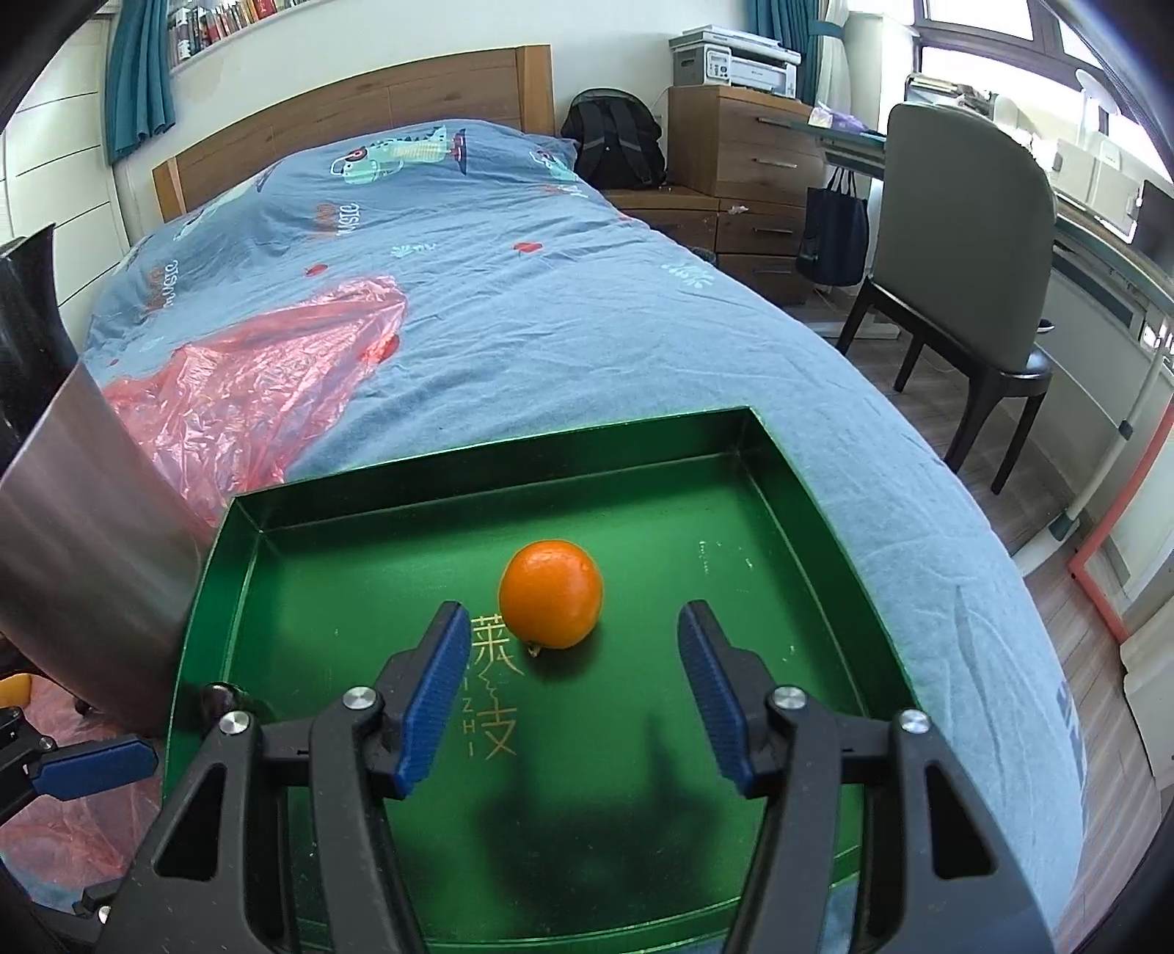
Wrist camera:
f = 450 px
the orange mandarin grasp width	4.0 cm
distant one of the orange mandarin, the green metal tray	the green metal tray
